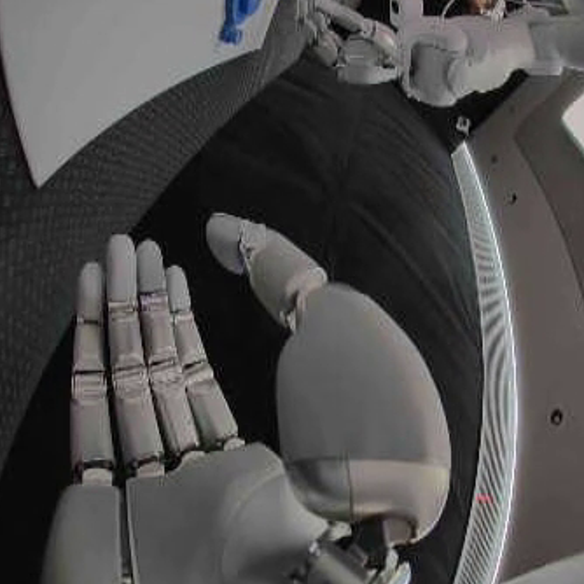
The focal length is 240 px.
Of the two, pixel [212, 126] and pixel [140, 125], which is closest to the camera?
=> pixel [140, 125]
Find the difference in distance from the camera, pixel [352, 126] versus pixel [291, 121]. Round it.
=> ~0.2 meters
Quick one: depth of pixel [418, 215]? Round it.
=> ~1.3 meters
